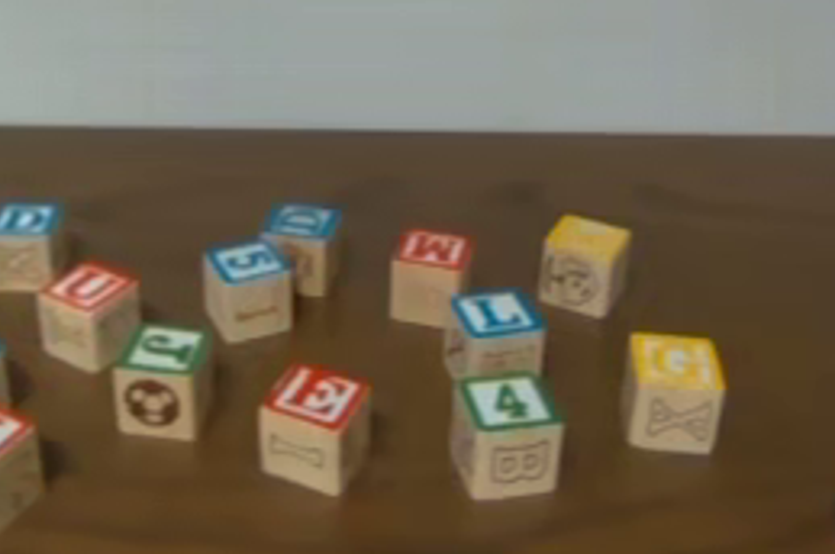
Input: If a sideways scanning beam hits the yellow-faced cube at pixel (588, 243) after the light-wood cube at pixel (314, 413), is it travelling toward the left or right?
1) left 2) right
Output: 2)
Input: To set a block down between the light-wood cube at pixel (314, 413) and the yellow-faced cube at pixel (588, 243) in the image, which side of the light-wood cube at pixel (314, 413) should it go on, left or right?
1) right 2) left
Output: 1)
